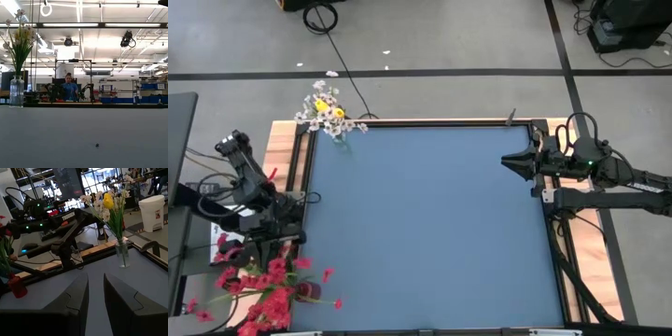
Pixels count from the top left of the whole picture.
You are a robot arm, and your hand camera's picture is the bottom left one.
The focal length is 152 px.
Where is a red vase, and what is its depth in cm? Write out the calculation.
Location: (17, 286)
Opposite edges: (9, 274), (23, 296)
Size in the image = √((23 − 9)² + (296 − 274)²) = 26 px
Actual size ≈ 12.2 cm
Depth = focal length × actual size ÷ size in the image = 152 × 12.2 ÷ 26 = 71.3 cm
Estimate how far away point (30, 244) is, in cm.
111.6
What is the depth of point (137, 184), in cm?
466.1
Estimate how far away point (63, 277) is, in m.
0.759
